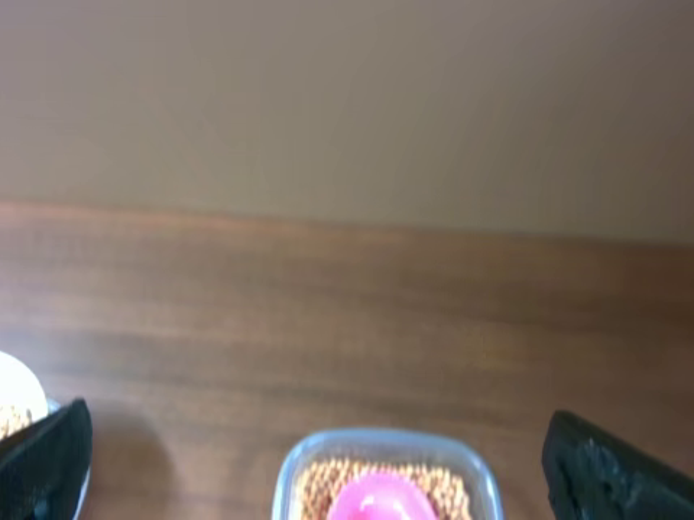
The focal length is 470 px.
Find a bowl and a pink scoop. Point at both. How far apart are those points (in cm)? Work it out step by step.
Bowl: pixel (373, 445), depth ≈ 35.9 cm
Pink scoop: pixel (379, 497), depth ≈ 34.8 cm
Offset across the image ≈ 3.5 cm
Depth offset = 35.9 - 34.8 = 1.1 cm
Distance = sqrt(offset across the image^2 + depth offset^2) = sqrt(3.5^2 + 1.1^2) = 3.7 cm
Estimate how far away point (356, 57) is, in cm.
42.9
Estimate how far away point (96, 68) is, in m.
0.452
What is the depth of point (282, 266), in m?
0.550
